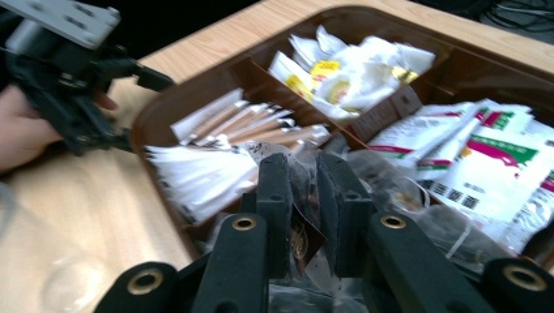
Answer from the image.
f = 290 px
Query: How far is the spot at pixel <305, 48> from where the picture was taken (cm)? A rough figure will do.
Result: About 28 cm.
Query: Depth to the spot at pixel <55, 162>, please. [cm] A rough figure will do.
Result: About 30 cm.
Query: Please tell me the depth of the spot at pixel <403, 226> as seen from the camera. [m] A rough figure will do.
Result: About 0.07 m.
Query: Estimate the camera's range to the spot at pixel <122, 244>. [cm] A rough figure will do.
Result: About 23 cm.
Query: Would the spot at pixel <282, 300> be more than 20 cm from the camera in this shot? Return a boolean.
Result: False
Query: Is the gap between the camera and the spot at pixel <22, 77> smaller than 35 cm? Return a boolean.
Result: True
